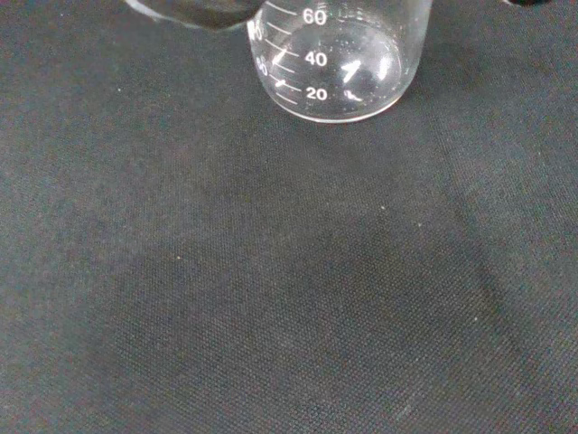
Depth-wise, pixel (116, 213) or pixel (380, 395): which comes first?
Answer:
pixel (380, 395)
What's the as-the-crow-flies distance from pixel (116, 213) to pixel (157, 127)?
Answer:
1.3 inches
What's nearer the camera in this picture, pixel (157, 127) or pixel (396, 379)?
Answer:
pixel (396, 379)
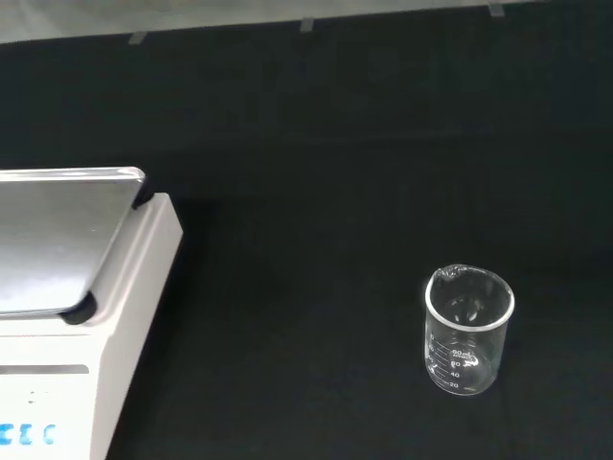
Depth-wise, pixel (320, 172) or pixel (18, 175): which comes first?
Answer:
pixel (18, 175)
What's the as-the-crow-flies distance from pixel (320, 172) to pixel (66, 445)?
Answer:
13.6 inches
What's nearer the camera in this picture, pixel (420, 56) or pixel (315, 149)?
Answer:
pixel (315, 149)
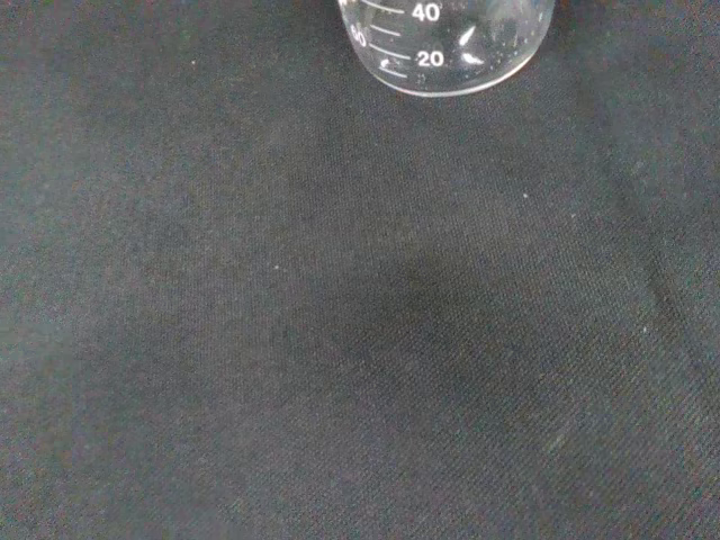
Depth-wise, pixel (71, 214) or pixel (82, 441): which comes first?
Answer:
pixel (82, 441)
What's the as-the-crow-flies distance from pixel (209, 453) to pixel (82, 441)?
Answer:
1.1 inches
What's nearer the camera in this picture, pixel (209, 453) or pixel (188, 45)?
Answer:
pixel (209, 453)
